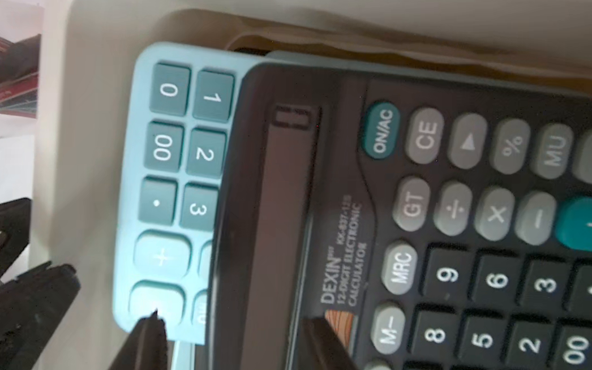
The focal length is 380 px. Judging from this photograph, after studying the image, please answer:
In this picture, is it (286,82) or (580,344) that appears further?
(580,344)

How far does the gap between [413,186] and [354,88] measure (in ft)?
0.12

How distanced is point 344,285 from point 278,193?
0.134 ft

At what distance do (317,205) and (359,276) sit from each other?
29 mm

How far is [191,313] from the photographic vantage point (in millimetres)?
165

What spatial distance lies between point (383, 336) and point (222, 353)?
0.06m

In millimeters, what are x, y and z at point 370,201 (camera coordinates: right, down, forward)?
(24, 4, 137)

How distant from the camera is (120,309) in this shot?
0.536 ft

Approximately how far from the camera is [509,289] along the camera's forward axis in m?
0.15

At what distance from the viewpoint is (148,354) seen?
0.268 feet

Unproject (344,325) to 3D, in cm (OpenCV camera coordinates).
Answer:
(1.6, 4.5, 14.8)

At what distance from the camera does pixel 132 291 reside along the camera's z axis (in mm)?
160

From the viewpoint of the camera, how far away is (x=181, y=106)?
0.14 meters

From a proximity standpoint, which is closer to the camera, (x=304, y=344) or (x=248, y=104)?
(x=304, y=344)

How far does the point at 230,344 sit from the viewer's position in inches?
5.36

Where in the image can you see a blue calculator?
(167, 149)

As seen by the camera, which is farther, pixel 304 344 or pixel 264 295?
pixel 264 295

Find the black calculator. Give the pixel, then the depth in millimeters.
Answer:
[478, 243], 146 millimeters

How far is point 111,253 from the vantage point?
178mm
